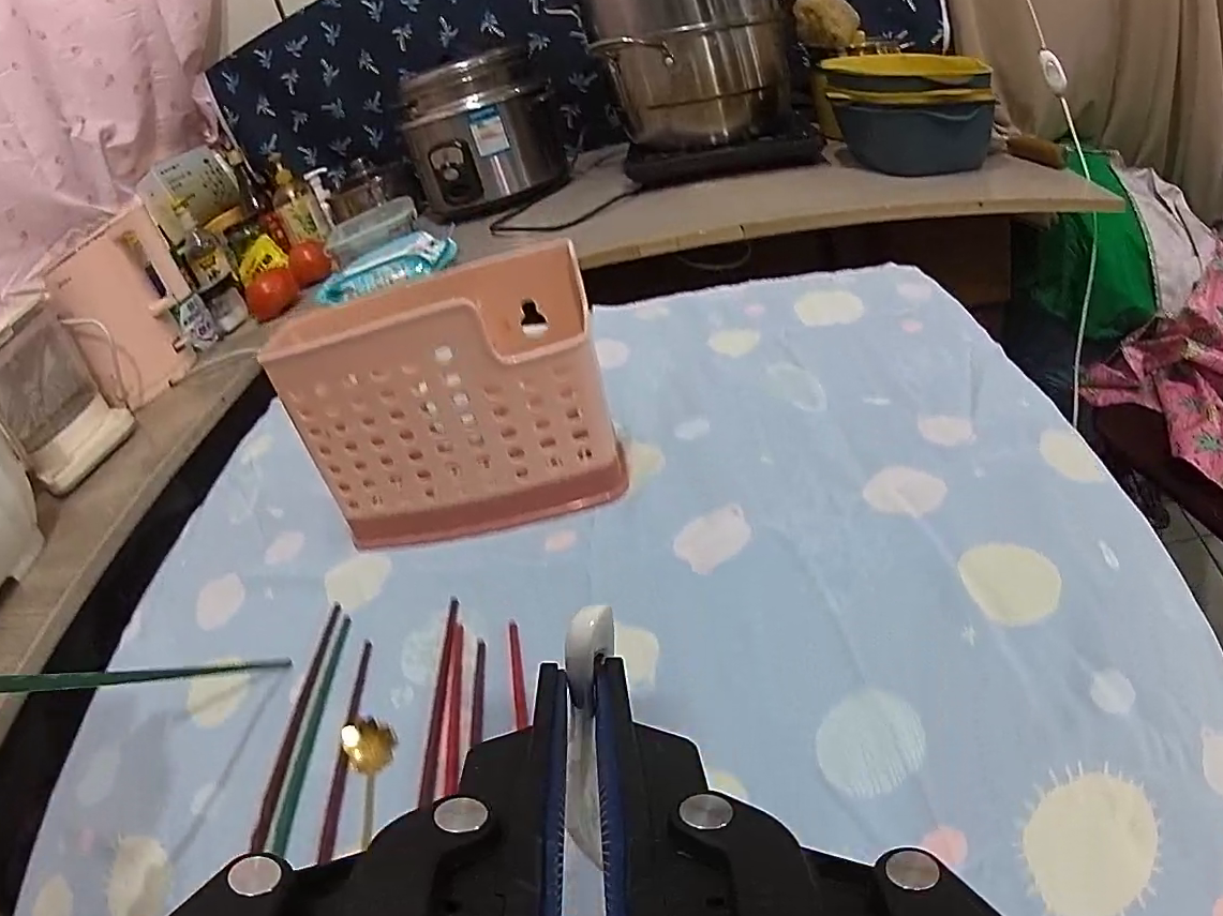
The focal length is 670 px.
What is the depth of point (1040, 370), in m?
0.829
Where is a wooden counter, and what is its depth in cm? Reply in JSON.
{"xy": [792, 212], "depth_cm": 65.0}
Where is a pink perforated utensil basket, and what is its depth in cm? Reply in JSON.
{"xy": [449, 409], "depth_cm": 35.8}
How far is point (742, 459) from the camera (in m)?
0.394
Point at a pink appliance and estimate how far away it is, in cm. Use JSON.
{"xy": [118, 293], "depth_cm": 66.9}
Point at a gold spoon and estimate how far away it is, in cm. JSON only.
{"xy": [369, 749], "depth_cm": 29.6}
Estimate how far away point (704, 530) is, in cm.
35.6
